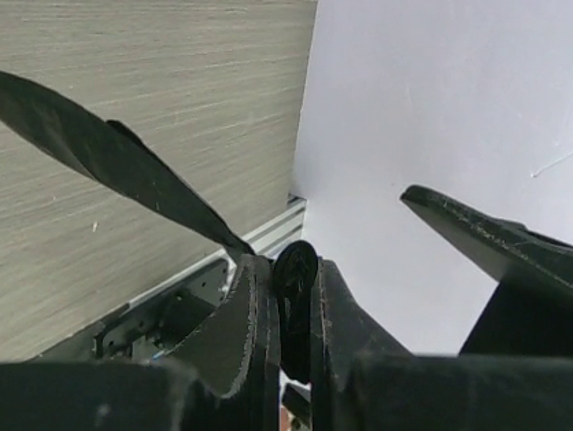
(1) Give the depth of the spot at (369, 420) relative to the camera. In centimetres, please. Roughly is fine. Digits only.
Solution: 3
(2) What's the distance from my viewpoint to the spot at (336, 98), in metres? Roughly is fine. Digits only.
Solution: 0.75
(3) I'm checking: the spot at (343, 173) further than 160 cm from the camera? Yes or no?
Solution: No
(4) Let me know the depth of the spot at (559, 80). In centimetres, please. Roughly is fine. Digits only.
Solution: 60
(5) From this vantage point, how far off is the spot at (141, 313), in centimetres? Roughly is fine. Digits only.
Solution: 54
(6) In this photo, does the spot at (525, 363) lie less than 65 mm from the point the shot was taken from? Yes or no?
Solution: Yes
